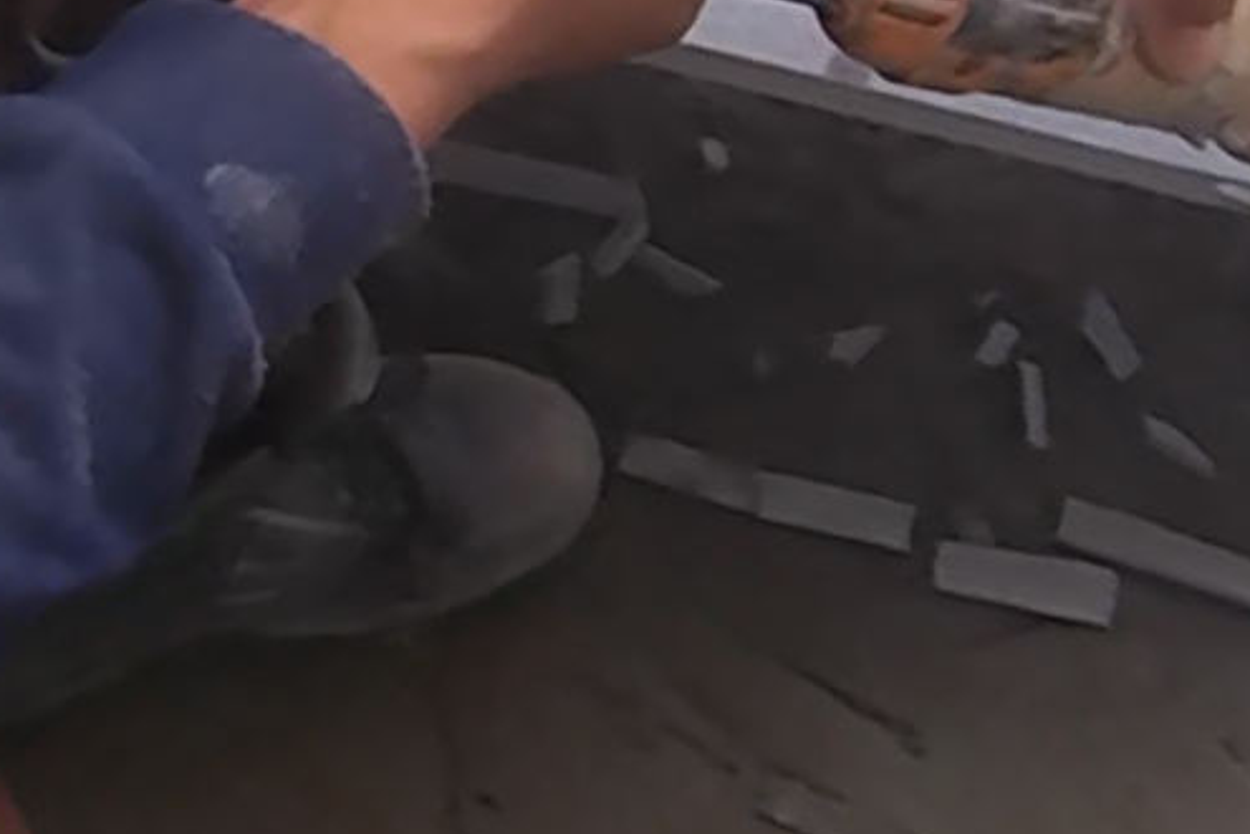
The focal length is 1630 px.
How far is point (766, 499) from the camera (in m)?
0.700
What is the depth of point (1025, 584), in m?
0.686
